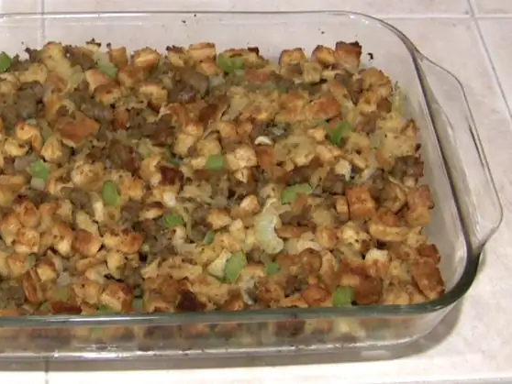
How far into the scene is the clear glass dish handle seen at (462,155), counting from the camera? 703 mm, roughly.
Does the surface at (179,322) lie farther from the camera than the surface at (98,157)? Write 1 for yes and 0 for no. 0
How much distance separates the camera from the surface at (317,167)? Somewhere near 684 mm.
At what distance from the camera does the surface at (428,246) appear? It's 657 mm away.
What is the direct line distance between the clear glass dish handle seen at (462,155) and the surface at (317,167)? Around 83 mm.
